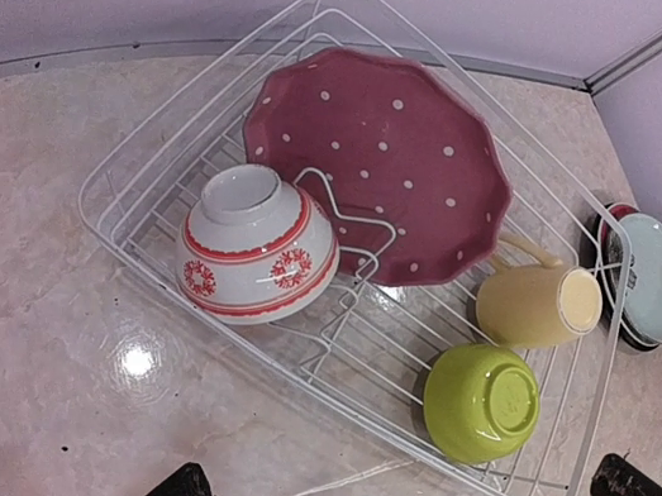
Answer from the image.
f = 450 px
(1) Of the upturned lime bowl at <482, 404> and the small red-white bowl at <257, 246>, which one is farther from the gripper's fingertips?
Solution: the upturned lime bowl
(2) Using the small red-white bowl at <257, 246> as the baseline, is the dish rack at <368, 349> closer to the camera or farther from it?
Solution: farther
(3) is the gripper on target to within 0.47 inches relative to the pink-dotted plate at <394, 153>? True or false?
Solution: false
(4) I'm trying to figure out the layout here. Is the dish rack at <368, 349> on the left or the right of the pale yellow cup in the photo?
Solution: left
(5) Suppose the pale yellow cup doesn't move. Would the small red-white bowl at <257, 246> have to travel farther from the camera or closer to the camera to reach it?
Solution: farther
